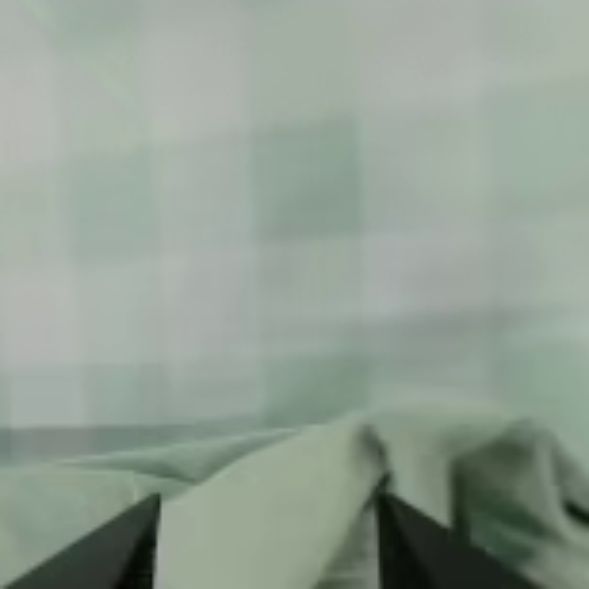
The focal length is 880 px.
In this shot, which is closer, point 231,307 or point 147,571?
point 147,571

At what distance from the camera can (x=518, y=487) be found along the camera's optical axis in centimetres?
28.3

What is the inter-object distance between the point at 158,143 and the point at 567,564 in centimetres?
20.3

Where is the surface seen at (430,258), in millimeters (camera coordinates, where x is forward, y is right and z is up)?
(290, 44, 12)

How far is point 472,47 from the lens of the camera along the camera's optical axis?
0.28m

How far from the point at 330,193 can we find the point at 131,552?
0.559 ft

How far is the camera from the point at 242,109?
0.31 metres

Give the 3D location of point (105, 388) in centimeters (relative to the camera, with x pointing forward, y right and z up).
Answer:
(34.4, -7.5, -3.7)

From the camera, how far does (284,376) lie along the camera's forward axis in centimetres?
31.4

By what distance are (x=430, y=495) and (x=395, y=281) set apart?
0.07m

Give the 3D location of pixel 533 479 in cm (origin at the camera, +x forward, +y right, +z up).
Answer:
(28.1, 7.6, -6.0)

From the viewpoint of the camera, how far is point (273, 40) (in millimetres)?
304

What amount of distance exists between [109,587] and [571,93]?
20.2 cm

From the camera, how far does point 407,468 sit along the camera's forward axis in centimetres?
29.4

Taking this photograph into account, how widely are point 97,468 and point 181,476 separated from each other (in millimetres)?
41

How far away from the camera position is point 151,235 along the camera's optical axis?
0.33m

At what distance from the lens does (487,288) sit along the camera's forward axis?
283 mm

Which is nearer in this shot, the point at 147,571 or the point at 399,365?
the point at 147,571

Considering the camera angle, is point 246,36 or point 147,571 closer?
point 147,571

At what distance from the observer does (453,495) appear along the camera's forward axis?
0.29m
